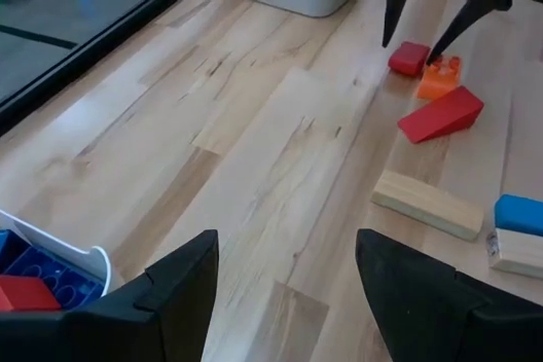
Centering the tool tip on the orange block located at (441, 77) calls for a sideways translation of 0.167 m right.
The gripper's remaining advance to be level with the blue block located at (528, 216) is 0.112 m.
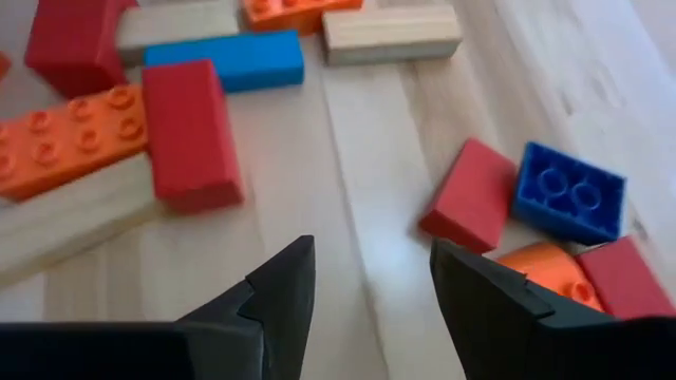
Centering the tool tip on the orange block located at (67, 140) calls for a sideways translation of 0.126 m left.
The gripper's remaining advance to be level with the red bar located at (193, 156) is 0.035 m.
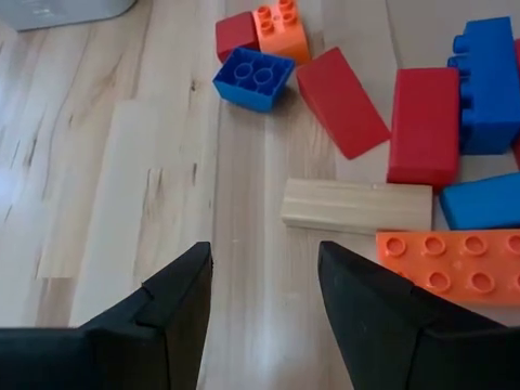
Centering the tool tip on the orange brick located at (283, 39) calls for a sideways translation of 0.025 m right.
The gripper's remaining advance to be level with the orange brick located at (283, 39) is 0.167 m.
